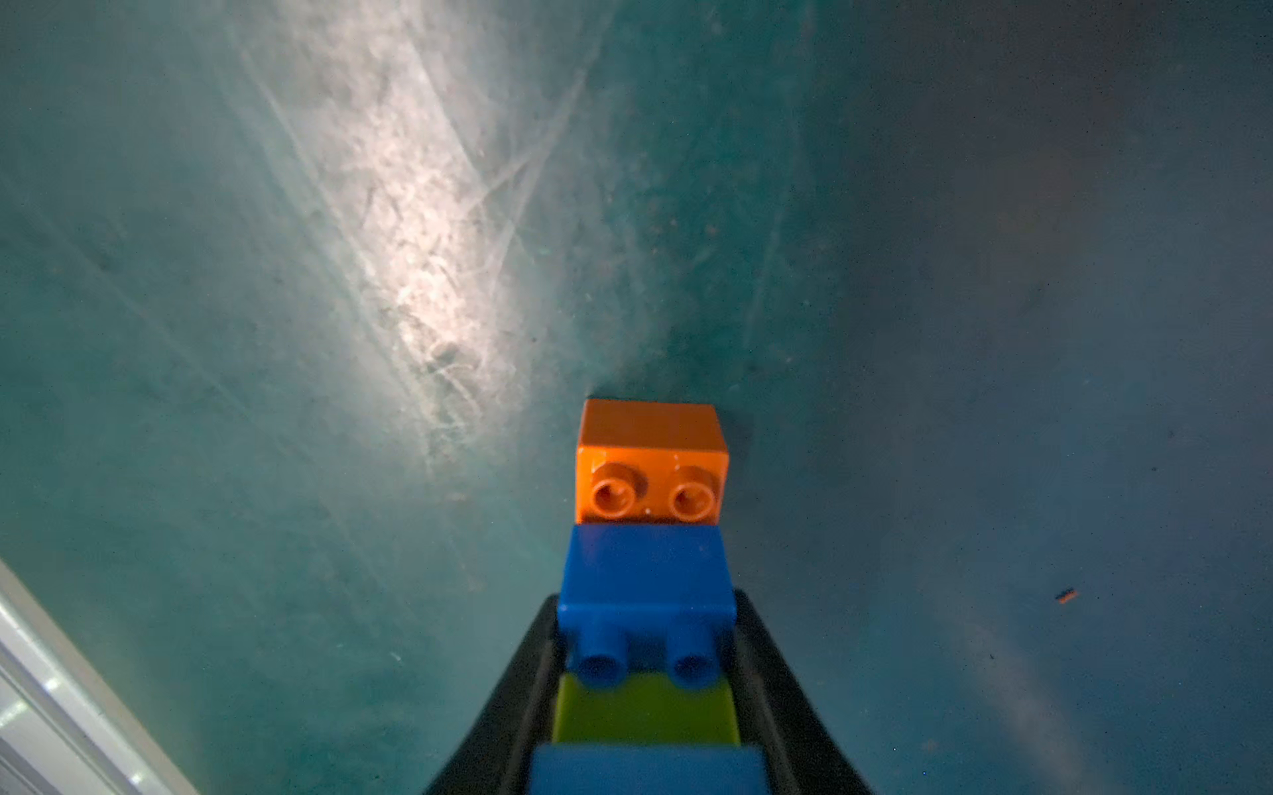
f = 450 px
Range to the orange brick at [652, 462] (centimeters)? Round it. Leave out the unit.
9
How wide is the orange brick at [652, 462] from the gripper's point of view (centimeters)? Round it. Leave out the unit.
3
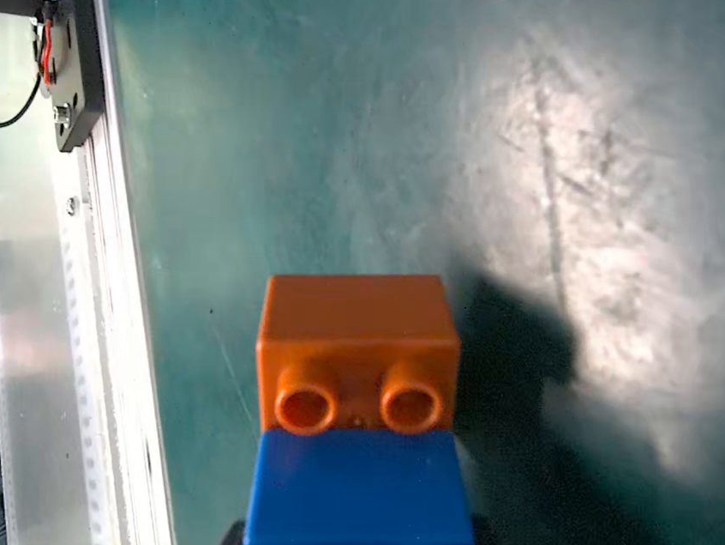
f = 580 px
Range to the orange brick at [360, 345] (centimeters)? Round it. Leave out the unit.
9
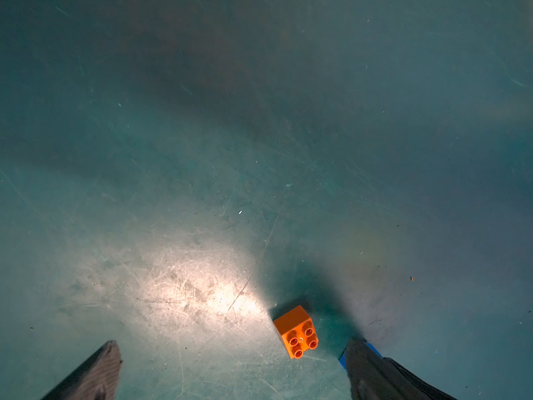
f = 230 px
Range to the orange lego brick at [295, 327] (centimeters)? Round it. Leave out the unit.
21
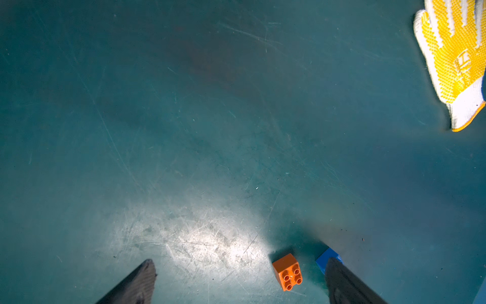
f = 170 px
Range to the orange lego brick at [286, 266] (centimeters)? Round it. Leave out the unit.
23
